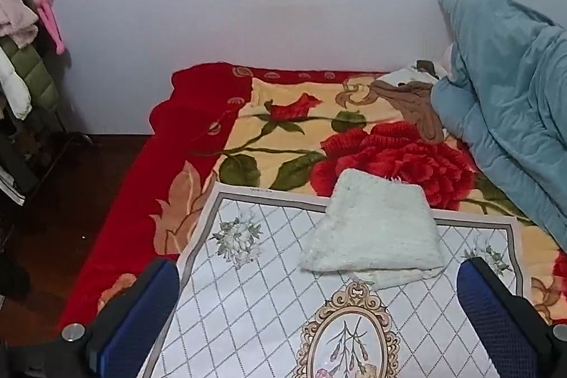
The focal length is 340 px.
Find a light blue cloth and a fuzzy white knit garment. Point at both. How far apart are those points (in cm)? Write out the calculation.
Light blue cloth: pixel (560, 119), depth: about 69.7 cm
Fuzzy white knit garment: pixel (376, 230), depth: about 68.7 cm
Difference in the image plane: about 55.0 cm
Depth difference = 69.7 - 68.7 = 1.0 cm
Straight-line distance = sqrt(difference in the image plane^2 + depth difference^2) = sqrt(55.0^2 + 1.0^2) = 55.0 cm
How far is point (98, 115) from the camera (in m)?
1.496
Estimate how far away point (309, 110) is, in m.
1.100
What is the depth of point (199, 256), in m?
0.725
